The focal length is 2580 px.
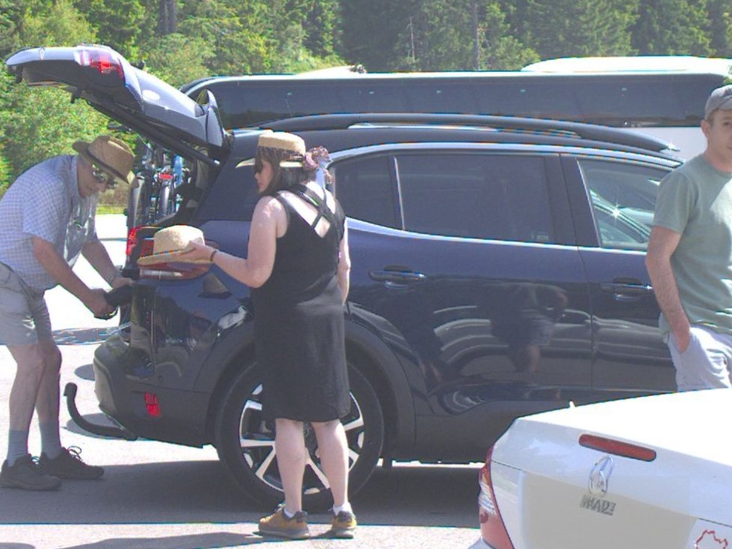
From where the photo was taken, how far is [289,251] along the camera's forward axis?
9907 mm

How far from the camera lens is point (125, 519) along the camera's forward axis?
35.1 ft

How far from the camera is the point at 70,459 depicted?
464 inches

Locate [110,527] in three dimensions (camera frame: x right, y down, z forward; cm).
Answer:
(-104, 102, 1047)

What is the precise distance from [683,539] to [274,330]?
4848 mm

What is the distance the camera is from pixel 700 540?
5131mm

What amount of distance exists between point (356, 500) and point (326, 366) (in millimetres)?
562

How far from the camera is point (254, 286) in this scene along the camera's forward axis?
32.5 ft

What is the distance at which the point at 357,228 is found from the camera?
10.0 m

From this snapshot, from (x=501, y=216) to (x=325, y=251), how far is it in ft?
7.20

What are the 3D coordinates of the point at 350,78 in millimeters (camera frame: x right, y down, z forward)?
(-332, -4028, 53546)

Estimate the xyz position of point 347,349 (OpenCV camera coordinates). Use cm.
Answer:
(-7, 29, 1002)

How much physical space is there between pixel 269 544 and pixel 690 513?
5107mm

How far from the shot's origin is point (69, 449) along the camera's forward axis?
11.8 meters

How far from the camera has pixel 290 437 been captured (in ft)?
32.8

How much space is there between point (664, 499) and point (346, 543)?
5.18 m

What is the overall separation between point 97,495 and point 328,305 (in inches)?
78.8

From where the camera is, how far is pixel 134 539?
1019cm
